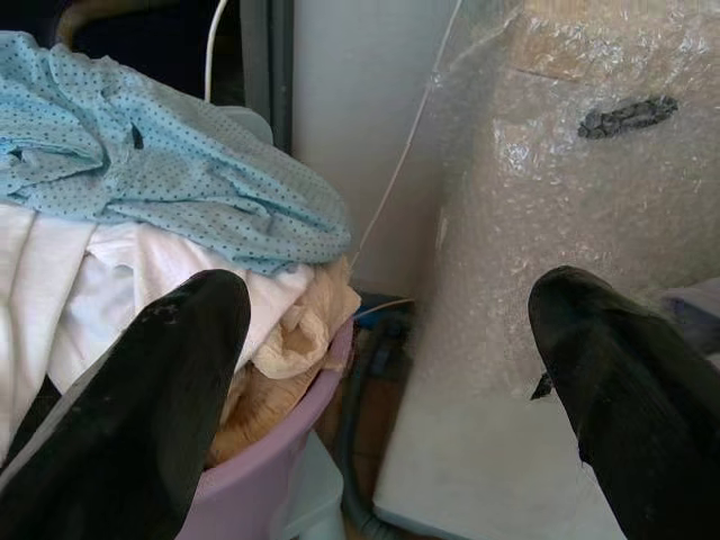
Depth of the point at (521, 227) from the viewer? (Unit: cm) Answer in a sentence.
The range from the camera to the point at (521, 227) is 33.5 cm.
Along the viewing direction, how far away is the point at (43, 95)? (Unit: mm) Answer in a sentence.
Along the camera's viewing axis, the point at (43, 95) is 291 mm out.
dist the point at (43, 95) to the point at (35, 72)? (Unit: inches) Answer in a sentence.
The actual distance between the point at (43, 95) and the point at (35, 72) is close to 0.7 in.
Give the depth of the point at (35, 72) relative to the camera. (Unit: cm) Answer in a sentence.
The depth of the point at (35, 72) is 29.5 cm.
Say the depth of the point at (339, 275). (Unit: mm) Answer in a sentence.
The distance between the lens and the point at (339, 275) is 326 mm.
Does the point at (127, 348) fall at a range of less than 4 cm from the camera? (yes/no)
No.
